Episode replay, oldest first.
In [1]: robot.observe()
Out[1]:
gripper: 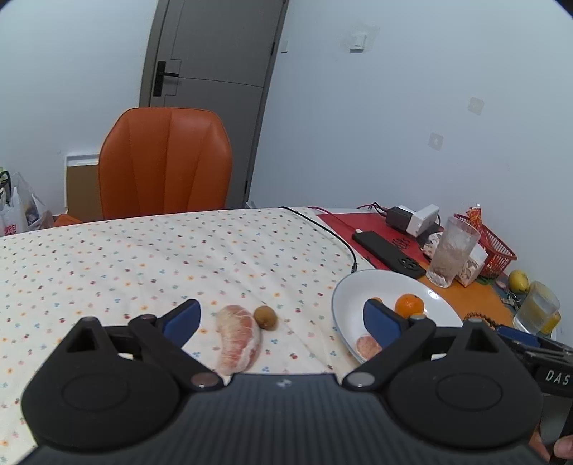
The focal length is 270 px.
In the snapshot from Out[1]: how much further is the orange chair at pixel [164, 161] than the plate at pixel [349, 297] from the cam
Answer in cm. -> It's 52.2cm deeper.
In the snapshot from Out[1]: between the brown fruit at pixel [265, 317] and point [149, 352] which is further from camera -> The brown fruit at pixel [265, 317] is more distant.
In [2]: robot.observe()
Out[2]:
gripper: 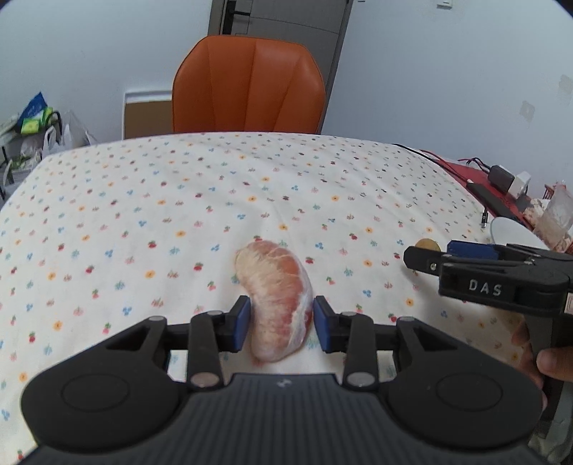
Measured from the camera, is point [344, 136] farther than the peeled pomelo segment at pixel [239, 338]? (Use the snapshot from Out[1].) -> yep
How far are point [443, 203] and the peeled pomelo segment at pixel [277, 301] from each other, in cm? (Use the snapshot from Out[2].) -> Straight line: 31.9cm.
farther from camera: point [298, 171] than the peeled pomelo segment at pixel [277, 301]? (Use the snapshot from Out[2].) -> yep
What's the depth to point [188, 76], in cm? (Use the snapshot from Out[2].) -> It's about 64.9cm away.
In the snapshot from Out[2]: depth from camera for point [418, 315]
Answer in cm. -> About 18.6cm from the camera.
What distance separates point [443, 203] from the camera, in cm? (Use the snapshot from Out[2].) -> 34.0cm, roughly.
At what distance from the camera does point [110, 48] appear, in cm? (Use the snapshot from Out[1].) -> Depth: 104.0cm.
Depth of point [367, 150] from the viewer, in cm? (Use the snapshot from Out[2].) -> Close to 42.8cm.
